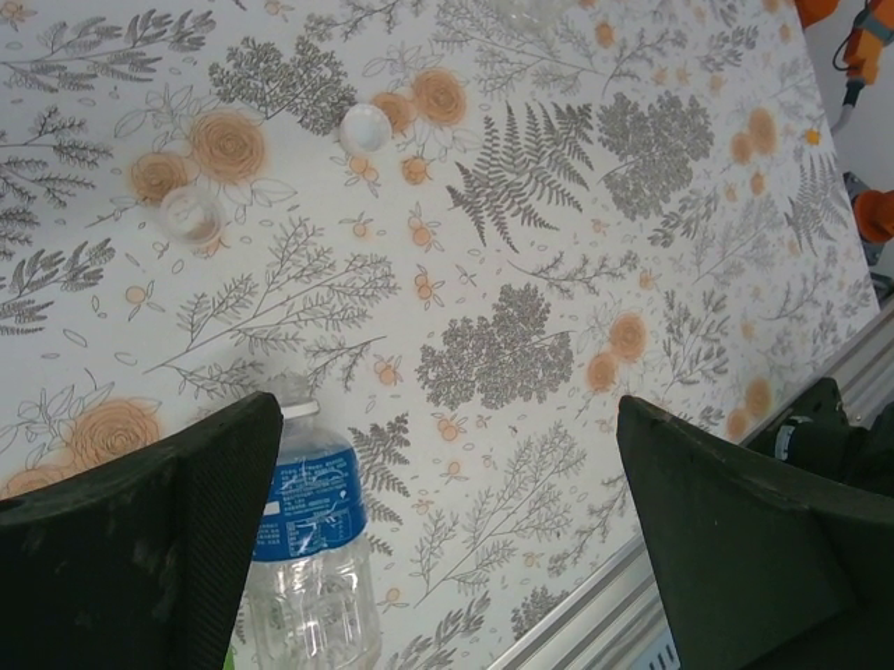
What width must the gripper clear to close on the whitish cap located at (365, 126)?
(1) 0.031 m (2) 0.016 m
(1)
distance from camera to the whitish cap located at (365, 126)?
(1) 0.204 m (2) 0.339 m (3) 0.123 m (4) 0.074 m
(2)
How far away from the viewer does the clearer cap located at (190, 212) sit?
(1) 0.436 m (2) 0.301 m (3) 0.143 m (4) 0.207 m
(2)
